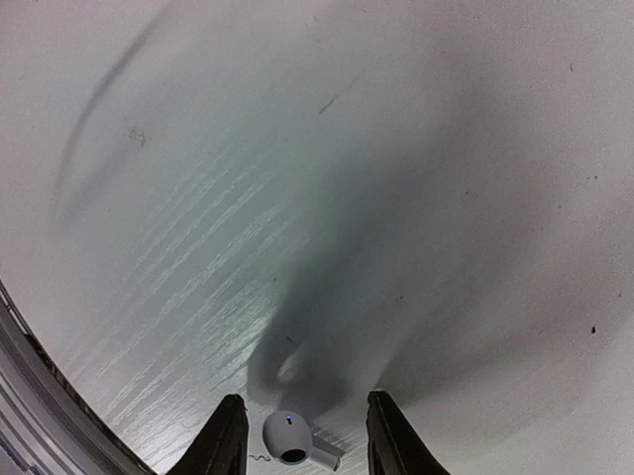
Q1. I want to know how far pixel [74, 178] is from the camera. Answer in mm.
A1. 100

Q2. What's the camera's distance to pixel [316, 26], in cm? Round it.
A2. 8

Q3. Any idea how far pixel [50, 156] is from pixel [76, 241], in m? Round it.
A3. 0.04

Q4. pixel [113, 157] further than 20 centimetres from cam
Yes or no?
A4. No

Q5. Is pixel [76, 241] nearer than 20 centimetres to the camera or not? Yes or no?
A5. Yes

